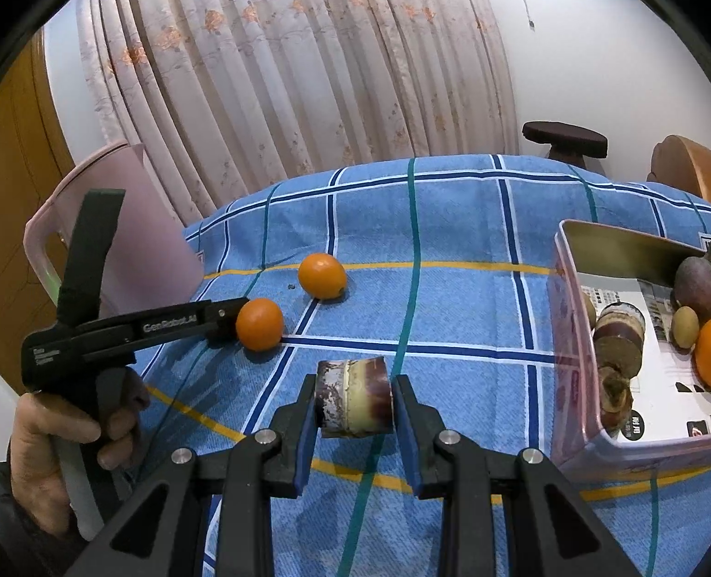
estimated depth of the spot at pixel (141, 383) (centimeters):
13.0
the spot at pixel (497, 217) camera distance (centimeters):
19.7
depth to the spot at pixel (310, 538) (centimeters):
9.0
